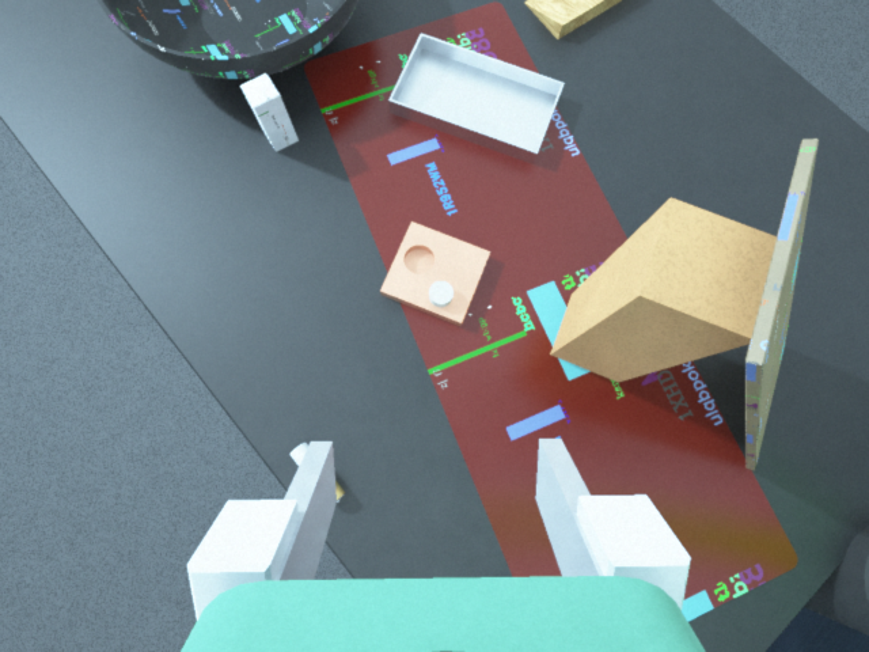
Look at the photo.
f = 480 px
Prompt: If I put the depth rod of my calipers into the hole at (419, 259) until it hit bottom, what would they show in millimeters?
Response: 9

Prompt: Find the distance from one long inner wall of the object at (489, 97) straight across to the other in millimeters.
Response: 74

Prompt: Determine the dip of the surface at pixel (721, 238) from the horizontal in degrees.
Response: 0

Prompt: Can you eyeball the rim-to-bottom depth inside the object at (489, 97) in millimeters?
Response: 15

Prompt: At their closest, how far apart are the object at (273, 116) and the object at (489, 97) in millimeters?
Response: 88

